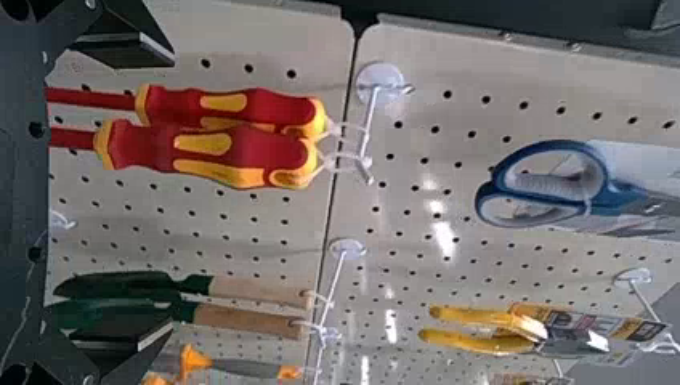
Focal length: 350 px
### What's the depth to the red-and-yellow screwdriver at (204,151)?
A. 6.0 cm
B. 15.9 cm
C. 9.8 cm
B. 15.9 cm

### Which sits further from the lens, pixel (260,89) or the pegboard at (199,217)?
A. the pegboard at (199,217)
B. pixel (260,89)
A. the pegboard at (199,217)

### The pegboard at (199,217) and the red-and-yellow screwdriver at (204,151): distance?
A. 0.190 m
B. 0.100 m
A. 0.190 m

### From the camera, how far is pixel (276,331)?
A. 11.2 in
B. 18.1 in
A. 11.2 in

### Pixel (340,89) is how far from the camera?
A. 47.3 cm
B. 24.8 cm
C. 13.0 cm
B. 24.8 cm

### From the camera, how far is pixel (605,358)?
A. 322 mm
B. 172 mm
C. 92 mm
A. 322 mm

